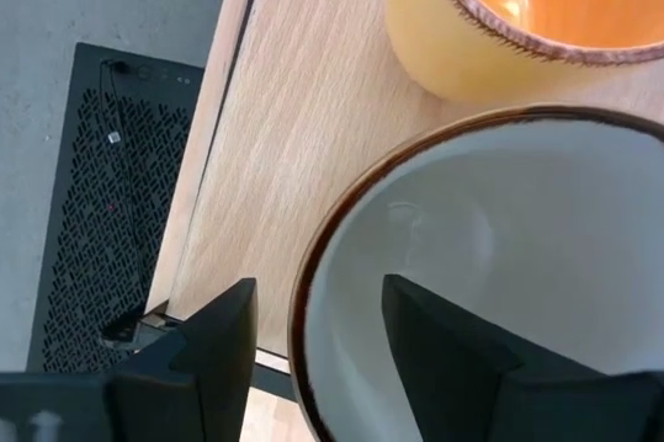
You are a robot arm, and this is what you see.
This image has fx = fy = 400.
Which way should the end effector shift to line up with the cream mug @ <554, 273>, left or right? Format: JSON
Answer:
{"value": "right"}
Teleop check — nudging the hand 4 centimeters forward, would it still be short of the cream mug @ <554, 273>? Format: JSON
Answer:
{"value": false}
